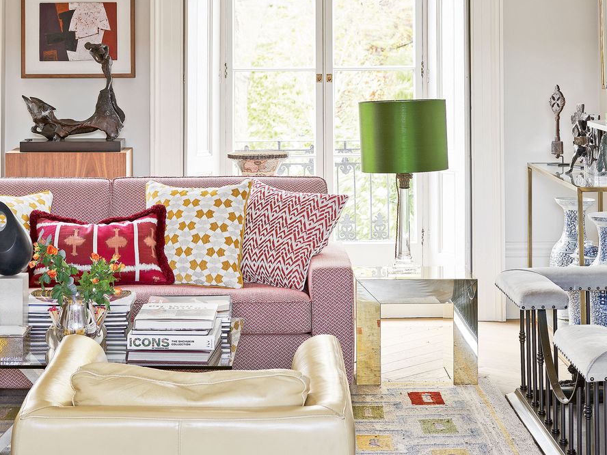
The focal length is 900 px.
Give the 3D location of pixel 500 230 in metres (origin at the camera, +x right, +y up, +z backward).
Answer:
(1.14, -0.02, -5.26)

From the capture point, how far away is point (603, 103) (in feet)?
17.1

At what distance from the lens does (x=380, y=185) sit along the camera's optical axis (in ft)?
19.6

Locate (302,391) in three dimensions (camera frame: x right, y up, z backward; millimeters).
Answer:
(-2, -313, -1721)

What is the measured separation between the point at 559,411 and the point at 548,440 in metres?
0.37

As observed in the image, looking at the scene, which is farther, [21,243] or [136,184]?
[136,184]

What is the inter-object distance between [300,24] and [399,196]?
2007mm

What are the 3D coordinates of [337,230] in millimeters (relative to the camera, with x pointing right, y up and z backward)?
(224, -20, -5973)

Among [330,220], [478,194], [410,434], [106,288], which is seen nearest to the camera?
[106,288]

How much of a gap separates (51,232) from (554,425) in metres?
2.13

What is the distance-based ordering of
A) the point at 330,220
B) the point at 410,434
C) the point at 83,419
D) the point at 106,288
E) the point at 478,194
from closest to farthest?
the point at 83,419 < the point at 106,288 < the point at 410,434 < the point at 330,220 < the point at 478,194

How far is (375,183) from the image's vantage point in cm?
597

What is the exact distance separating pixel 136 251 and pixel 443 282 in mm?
1331

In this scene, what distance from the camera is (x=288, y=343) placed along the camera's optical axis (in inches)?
144

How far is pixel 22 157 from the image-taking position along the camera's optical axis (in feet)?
16.7

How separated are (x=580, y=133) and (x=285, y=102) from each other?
2004mm

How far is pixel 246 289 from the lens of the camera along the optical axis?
3735mm

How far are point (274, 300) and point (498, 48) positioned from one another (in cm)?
236

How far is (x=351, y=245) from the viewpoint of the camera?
5971 mm

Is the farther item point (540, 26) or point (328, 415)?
point (540, 26)

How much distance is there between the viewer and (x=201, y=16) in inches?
219

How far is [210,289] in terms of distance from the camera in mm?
3758

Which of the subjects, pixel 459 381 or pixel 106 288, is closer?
pixel 106 288
